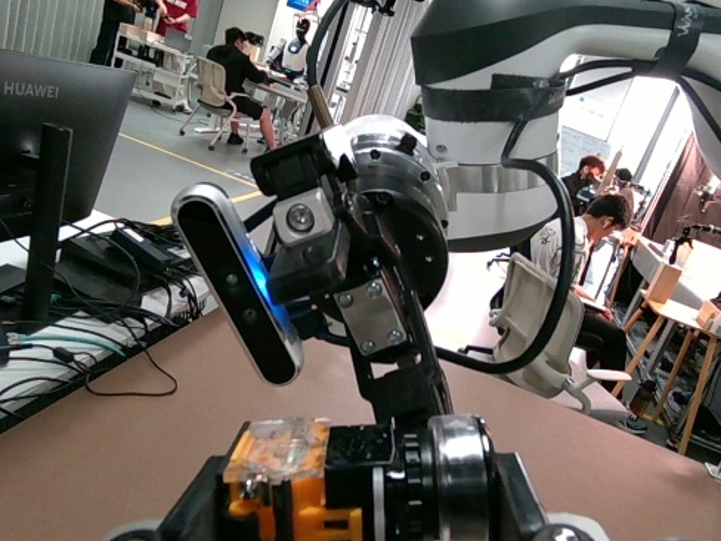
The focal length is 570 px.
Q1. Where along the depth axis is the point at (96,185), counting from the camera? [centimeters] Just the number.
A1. 115.7

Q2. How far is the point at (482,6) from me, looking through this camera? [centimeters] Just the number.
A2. 34.6

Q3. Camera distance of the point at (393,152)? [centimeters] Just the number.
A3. 32.7

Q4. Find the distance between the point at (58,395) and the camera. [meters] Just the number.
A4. 0.867

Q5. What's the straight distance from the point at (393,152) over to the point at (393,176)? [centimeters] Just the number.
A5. 2.2

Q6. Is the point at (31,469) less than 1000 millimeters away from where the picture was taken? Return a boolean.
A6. true

